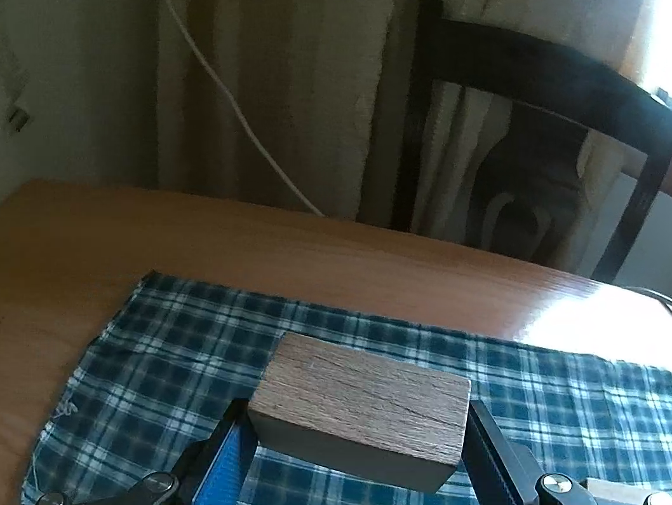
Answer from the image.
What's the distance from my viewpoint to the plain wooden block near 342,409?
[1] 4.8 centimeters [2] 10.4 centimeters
2

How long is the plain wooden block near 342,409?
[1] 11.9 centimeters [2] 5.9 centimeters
2

